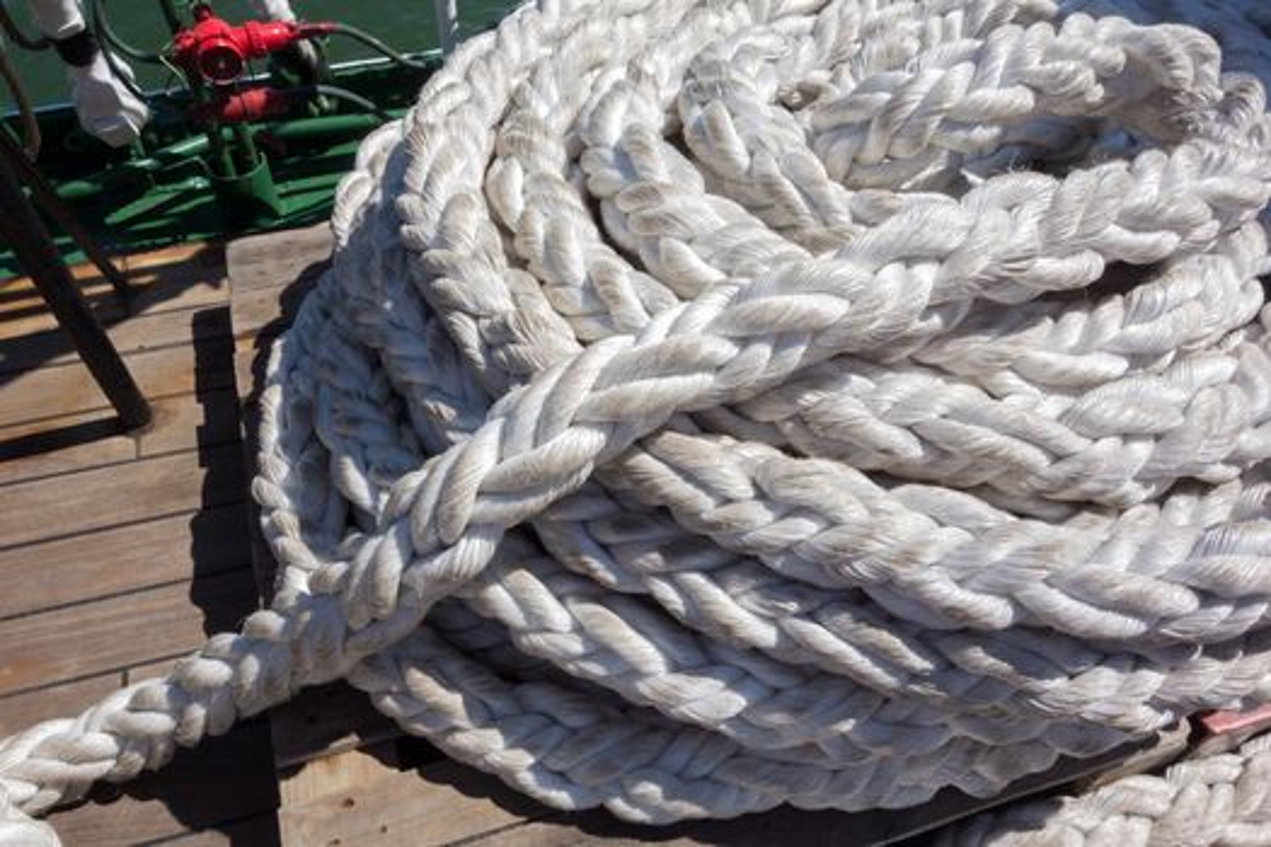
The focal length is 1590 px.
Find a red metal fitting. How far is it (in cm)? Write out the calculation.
Location: (243, 107)
Opposite edges: (192, 114), (296, 98)
Apparent size = sqrt((296 - 192)^2 + (114 - 98)^2) = 105 px
Physical size ≈ 16.0 cm
Distance from the camera = focal length * physical size / apparent size = 1590 * 16.0 / 105 = 242.3 cm
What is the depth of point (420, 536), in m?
1.47
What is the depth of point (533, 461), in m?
1.44
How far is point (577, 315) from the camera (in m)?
1.56
